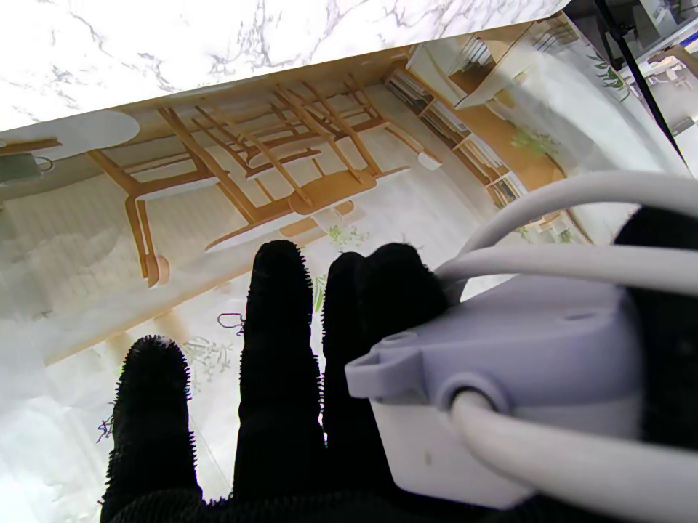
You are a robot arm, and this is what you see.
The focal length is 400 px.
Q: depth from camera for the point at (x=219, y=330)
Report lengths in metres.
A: 0.553
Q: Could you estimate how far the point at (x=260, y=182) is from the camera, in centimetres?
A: 68.7
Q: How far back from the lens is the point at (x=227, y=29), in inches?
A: 14.1
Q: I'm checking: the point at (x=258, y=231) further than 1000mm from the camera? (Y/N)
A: N
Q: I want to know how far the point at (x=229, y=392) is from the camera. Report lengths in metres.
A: 0.524
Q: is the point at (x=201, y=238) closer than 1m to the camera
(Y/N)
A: Y
